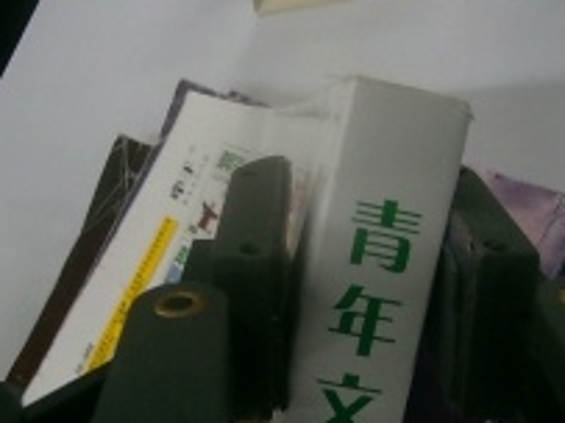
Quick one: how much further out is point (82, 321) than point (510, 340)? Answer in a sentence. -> Taking point (510, 340) as the reference, point (82, 321) is farther away by 159 mm.
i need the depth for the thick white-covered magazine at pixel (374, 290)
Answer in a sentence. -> The camera depth at the thick white-covered magazine at pixel (374, 290) is 83 mm.
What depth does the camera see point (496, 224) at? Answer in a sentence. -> From the viewpoint of this photo, point (496, 224) is 80 mm away.
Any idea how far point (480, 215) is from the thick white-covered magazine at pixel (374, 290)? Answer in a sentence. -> The actual distance between point (480, 215) and the thick white-covered magazine at pixel (374, 290) is close to 18 mm.
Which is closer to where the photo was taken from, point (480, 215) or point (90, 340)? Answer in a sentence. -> Looking at point (480, 215) and point (90, 340), what sits nearer the lens is point (480, 215).
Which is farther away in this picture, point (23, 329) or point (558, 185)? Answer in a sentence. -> Of point (23, 329) and point (558, 185), the one farther from the camera is point (23, 329).
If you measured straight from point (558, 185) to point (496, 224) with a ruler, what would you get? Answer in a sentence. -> The estimated distance from point (496, 224) to point (558, 185) is 112 mm.
